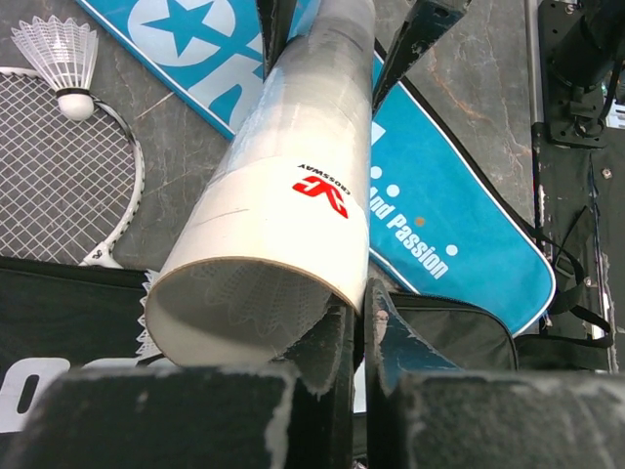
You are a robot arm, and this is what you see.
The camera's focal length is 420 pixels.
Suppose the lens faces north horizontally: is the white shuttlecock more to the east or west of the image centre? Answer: west
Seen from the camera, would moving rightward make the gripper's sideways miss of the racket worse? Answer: yes
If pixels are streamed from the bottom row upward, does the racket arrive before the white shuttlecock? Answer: yes
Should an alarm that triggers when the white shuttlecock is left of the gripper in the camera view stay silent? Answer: no
